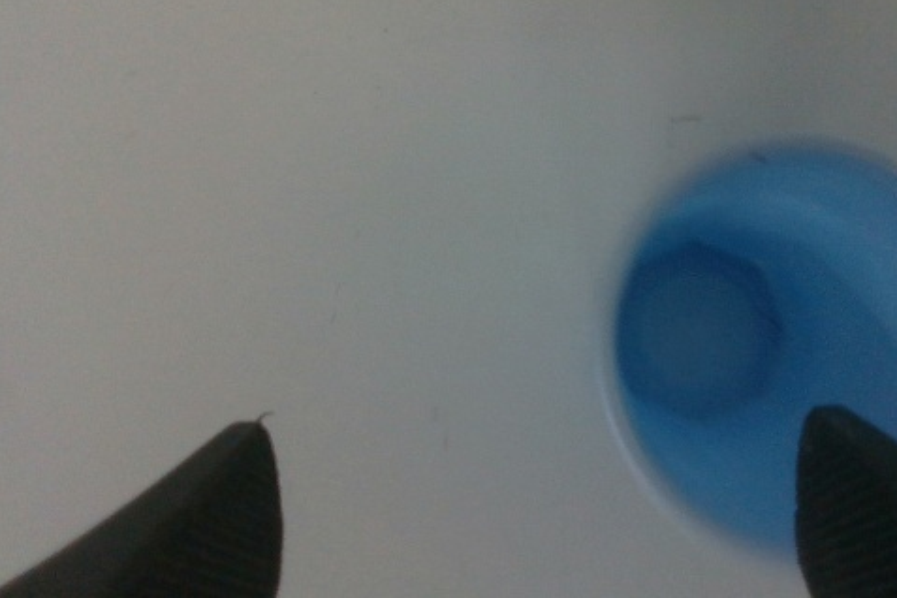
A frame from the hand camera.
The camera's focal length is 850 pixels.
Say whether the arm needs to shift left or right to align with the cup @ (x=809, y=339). right
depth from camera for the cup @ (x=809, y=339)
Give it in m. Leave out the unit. 0.23
